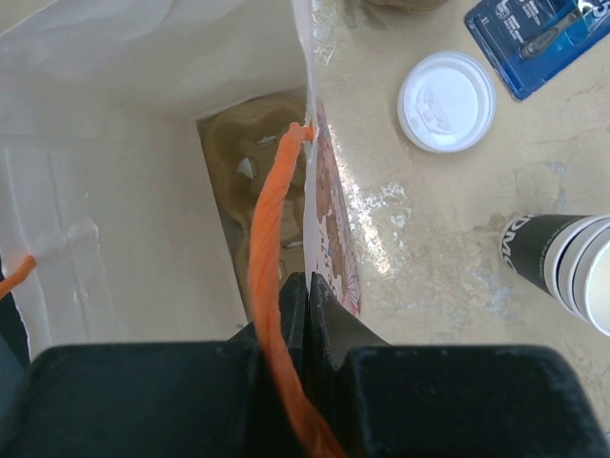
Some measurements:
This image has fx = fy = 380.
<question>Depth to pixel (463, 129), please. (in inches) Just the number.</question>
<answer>14.3</answer>
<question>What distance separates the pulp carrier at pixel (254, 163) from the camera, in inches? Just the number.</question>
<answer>14.0</answer>
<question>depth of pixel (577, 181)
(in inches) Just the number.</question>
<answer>15.7</answer>
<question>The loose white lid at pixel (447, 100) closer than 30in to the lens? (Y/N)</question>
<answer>Y.</answer>
